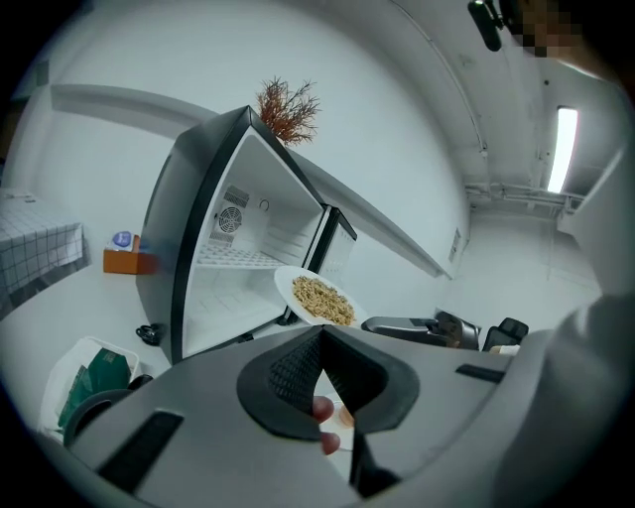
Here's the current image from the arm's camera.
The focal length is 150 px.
I'd like the distance from the camera to the point at <251, 233>. (Unit: mm) Digits only. Answer: 532
What's the distance from my viewpoint to the point at <401, 173> in mm? Digits only. Answer: 1043
Distance of the point at <198, 145> relative to the point at <401, 173> in mm? Digits only. Answer: 1305
please estimate depth for the point at <296, 125>
(Unit: mm) Digits only. Answer: 360
Which is nearer in depth, the point at <335, 373> or the point at <410, 311>? Answer: point at <335, 373>
Can you tell if the point at <198, 145> is more than 100 millimetres away from the camera? (Y/N) Answer: Y
